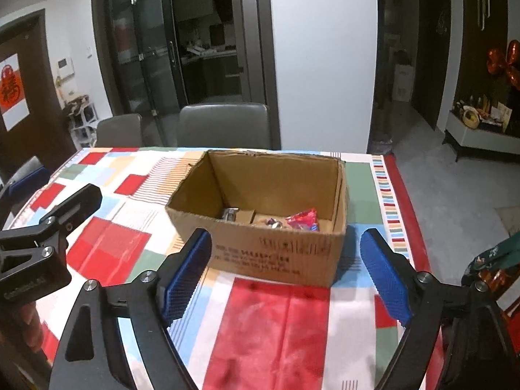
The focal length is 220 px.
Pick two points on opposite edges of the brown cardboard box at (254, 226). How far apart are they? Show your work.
Real size ≈ 20.2 cm
Opposite edges: (247, 275), (265, 151)
Size in the image = √((265 − 247)² + (275 − 151)²) = 125 px
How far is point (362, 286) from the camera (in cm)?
31.1
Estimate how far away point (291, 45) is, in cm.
115.5
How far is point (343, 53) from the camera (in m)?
1.135
